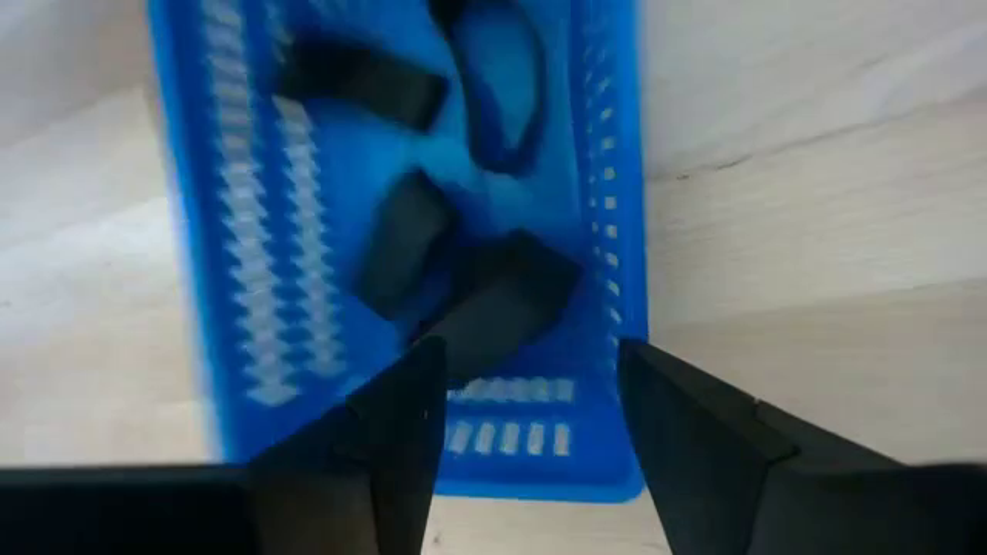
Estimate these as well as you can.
Camera frame vertical offset sign from the gripper's centerline for the blue tray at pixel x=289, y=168:
up
lateral move to align with the blue tray:
left 80 mm
